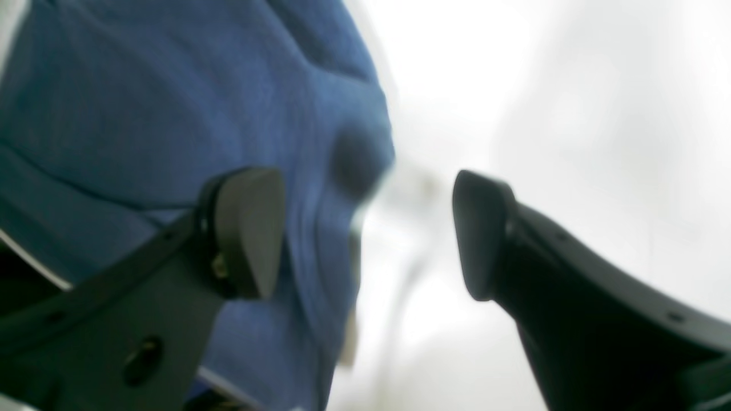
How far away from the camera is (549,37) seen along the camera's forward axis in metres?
0.186

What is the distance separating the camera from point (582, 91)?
0.180 metres

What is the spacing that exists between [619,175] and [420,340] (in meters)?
0.156

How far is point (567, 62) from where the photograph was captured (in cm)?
18.2

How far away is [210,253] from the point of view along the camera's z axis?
0.078 metres

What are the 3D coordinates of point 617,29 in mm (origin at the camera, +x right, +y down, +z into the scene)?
(141, -99, 174)

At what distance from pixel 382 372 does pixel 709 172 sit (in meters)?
0.224

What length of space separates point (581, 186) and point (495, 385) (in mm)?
133

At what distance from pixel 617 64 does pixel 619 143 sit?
0.147 feet

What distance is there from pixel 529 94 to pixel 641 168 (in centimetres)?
7.3

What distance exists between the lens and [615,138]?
0.175 m

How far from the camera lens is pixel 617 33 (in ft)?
0.571

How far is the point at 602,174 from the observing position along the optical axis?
0.177 m

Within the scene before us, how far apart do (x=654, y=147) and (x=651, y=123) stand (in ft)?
0.044

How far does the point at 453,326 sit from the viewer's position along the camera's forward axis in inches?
8.12

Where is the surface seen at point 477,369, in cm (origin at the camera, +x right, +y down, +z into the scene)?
(7.1, 10.5, 20.1)

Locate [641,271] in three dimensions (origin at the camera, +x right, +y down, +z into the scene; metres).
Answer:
(0.150, 0.036, 0.169)

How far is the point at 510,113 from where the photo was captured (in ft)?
0.631
